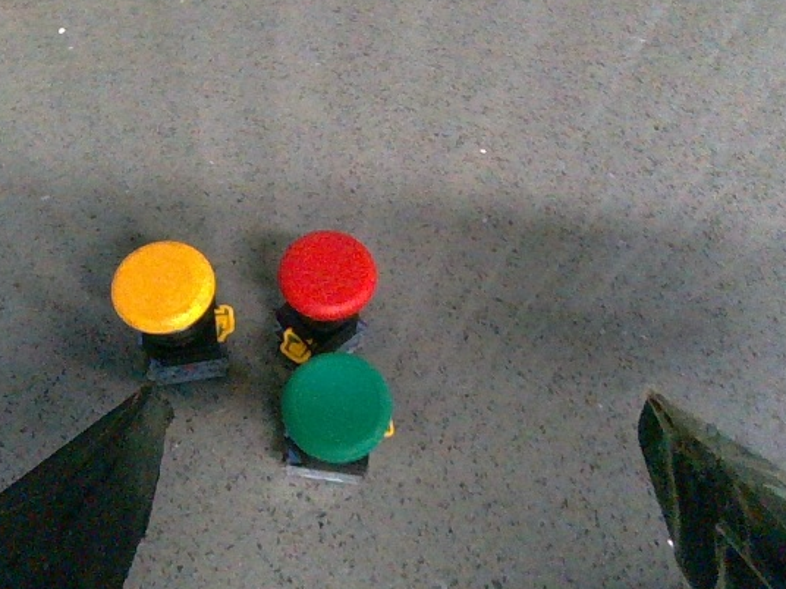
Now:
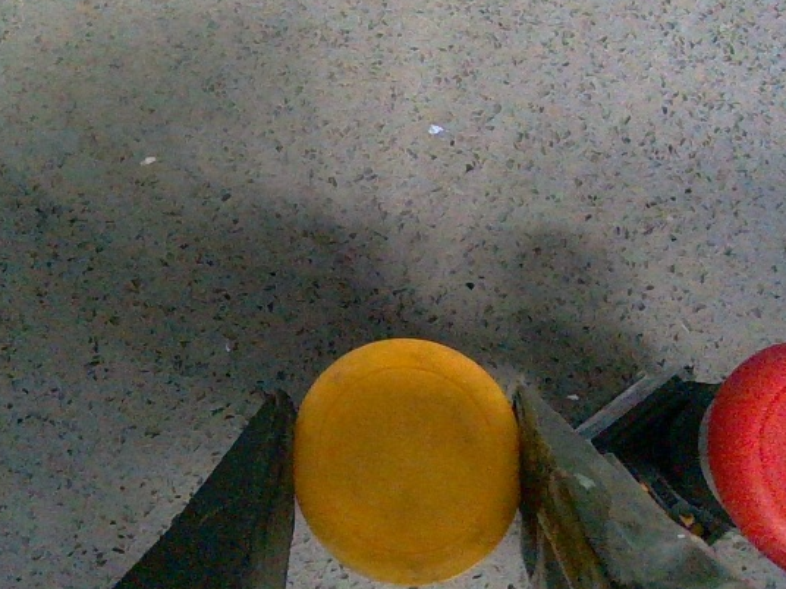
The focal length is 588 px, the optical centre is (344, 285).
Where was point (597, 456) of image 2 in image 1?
on the gripper
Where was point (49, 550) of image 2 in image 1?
out of view
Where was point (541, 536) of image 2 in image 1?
on the gripper
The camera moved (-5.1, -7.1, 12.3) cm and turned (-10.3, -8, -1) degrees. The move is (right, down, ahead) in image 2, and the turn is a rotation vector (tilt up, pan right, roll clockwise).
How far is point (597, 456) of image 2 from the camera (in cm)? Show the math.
In image 1: it moves with the camera, so can't triangulate
Estimated depth ≈ 8.0 cm
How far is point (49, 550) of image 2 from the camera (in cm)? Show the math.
In image 1: out of view, so can't triangulate
Estimated depth ≈ 16.1 cm
